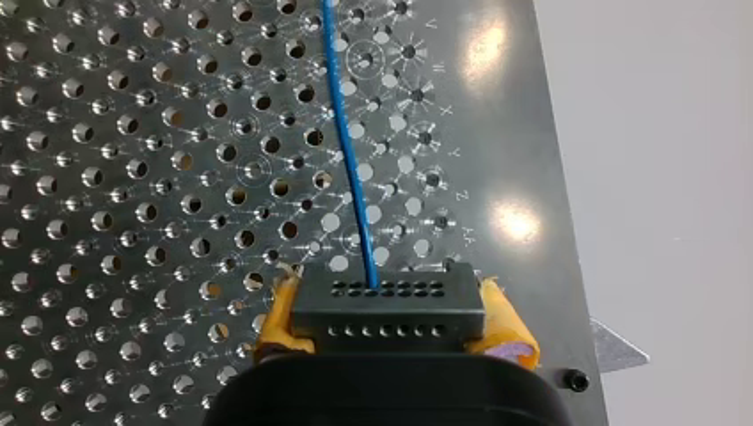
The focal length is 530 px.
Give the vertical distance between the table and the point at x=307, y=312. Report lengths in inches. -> It's 5.4 inches up.
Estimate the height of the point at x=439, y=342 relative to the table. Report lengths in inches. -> It's 5.5 inches up.
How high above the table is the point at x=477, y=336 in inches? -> Its height is 5.5 inches.
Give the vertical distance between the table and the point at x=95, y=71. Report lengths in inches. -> It's 0.0 inches up.
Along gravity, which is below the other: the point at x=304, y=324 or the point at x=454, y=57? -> It's the point at x=454, y=57.
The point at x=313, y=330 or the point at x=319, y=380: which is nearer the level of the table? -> The point at x=313, y=330 is lower.
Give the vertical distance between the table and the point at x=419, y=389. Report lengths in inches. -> Its height is 6.8 inches.
